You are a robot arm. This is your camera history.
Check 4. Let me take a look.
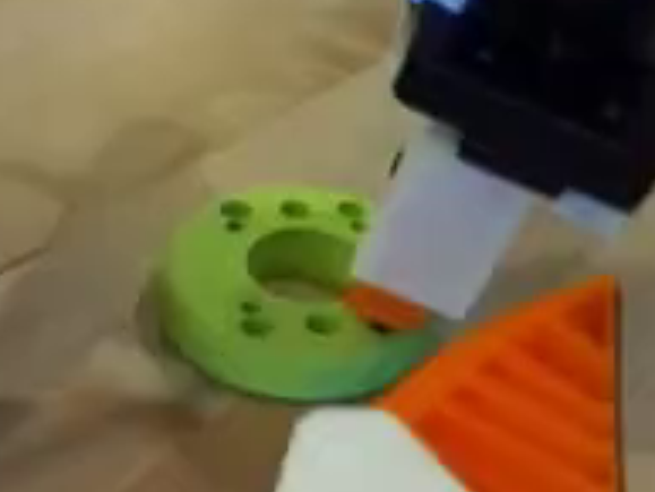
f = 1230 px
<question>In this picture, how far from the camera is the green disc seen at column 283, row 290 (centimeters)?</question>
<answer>41.6 centimeters.</answer>
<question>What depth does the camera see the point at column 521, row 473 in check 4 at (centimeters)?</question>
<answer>11.9 centimeters.</answer>
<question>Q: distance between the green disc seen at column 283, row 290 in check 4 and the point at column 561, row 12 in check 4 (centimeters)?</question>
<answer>16.7 centimeters.</answer>
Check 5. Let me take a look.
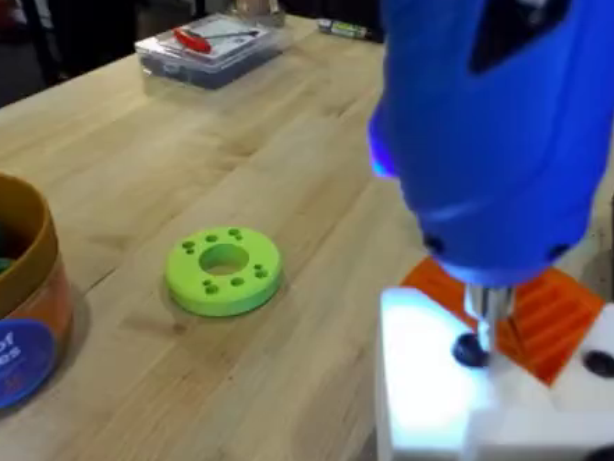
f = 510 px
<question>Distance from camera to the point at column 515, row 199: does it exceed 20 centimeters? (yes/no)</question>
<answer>No.</answer>
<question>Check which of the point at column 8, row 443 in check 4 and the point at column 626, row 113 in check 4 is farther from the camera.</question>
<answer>The point at column 8, row 443 in check 4.</answer>
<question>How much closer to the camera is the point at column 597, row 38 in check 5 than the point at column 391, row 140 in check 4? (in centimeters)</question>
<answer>43.2 centimeters.</answer>
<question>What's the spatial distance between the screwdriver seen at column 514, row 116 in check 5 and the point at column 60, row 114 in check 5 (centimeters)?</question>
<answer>65.5 centimeters.</answer>
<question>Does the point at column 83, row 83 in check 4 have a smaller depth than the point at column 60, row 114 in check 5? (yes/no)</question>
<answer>Yes.</answer>
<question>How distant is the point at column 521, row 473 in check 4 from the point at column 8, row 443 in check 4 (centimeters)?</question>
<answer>26.8 centimeters.</answer>
